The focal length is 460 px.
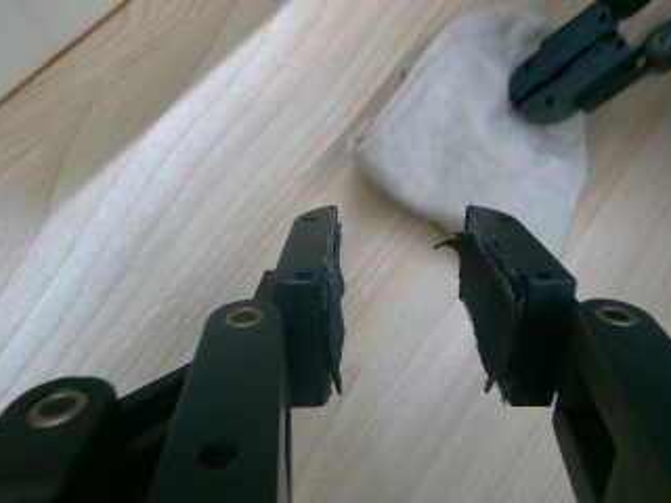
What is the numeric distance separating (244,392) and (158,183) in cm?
12.6

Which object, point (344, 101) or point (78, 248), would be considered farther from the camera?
point (344, 101)

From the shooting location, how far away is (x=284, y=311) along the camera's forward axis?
77mm

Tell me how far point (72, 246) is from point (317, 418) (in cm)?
10.1

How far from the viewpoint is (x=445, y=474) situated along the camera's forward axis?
15.6cm

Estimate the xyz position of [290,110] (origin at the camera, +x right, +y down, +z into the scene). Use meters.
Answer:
(-0.017, -0.055, 0.178)

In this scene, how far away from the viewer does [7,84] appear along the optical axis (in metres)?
0.160

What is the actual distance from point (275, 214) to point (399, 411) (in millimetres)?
83

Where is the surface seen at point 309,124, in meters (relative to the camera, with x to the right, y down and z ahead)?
(-0.010, -0.049, 0.178)

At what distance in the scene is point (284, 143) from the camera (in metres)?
0.175

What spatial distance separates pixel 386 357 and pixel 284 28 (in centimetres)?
13.7

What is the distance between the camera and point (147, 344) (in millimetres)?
154

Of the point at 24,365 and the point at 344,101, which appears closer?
the point at 24,365

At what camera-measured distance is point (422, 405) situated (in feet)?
0.524

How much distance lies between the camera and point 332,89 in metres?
0.182

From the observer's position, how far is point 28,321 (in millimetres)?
152

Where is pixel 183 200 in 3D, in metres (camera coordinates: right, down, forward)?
(-0.054, -0.018, 0.166)

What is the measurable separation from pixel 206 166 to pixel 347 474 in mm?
119

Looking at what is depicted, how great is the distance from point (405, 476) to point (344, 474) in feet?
0.069

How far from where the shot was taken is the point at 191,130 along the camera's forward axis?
0.172m

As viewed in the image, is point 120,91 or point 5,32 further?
point 120,91
